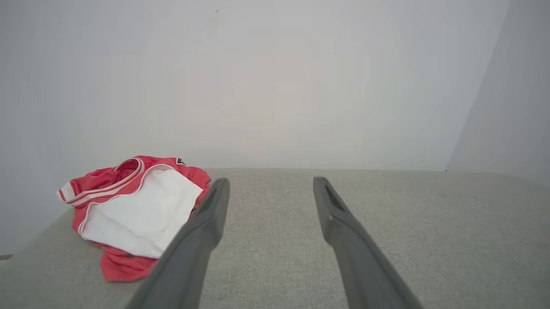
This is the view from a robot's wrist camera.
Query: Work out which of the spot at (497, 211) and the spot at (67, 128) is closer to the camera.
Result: The spot at (497, 211) is the nearer one.
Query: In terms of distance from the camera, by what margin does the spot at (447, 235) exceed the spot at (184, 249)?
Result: Around 195 millimeters, I think.
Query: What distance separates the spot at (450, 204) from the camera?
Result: 308 millimeters or so.
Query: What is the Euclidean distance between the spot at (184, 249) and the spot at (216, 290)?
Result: Somewhere around 193 millimeters.
